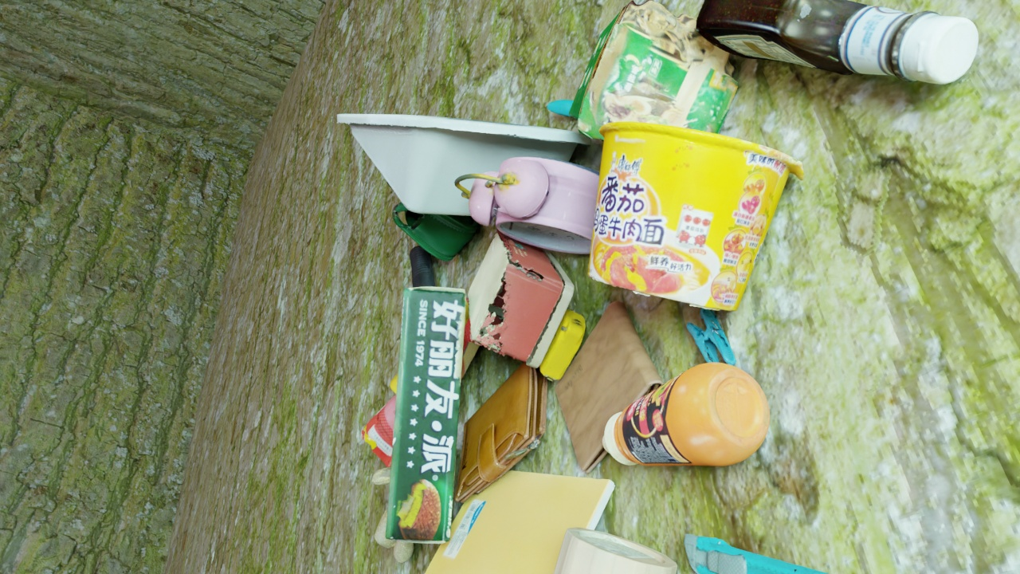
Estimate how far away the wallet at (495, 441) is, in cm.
71.5
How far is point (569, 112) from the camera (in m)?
0.758
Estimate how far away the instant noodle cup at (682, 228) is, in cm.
51.7
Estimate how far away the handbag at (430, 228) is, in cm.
95.9
